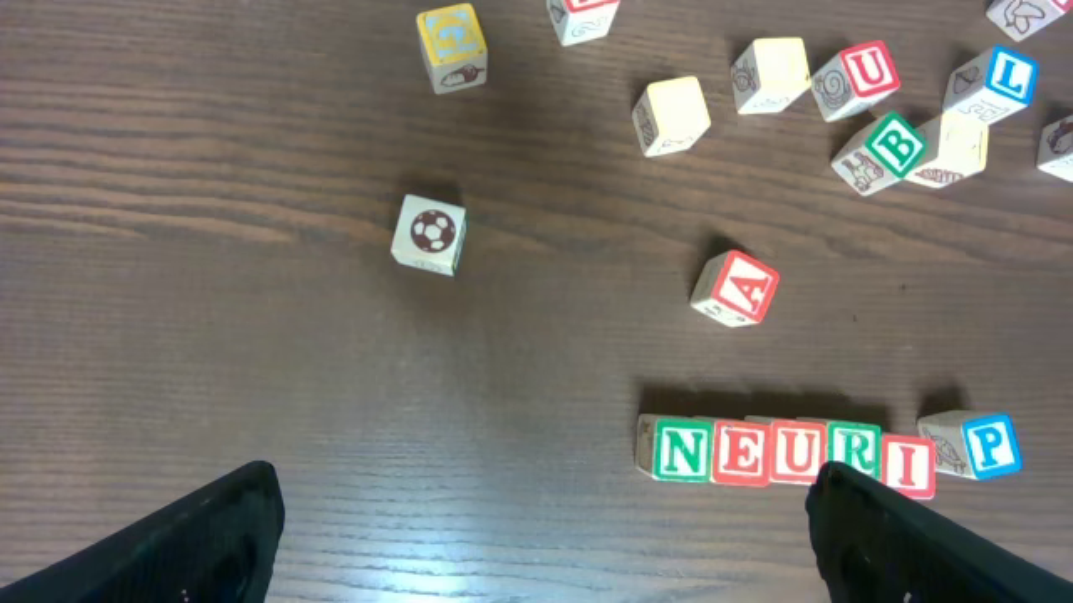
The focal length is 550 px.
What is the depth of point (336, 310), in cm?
28.3
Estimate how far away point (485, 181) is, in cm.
30.2
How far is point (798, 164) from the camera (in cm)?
32.6
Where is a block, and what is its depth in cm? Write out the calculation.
Pixel: (466, 64)
Edges: (422, 56), (483, 40)
Span in pixels = √((483 - 422)² + (56 - 40)²) = 63 px
Actual span ≈ 3.2 cm
Depth = focal length · actual span / span in pixels = 550 · 3.2 / 63 = 27.9 cm
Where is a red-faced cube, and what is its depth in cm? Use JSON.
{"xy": [907, 451], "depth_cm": 27.7}
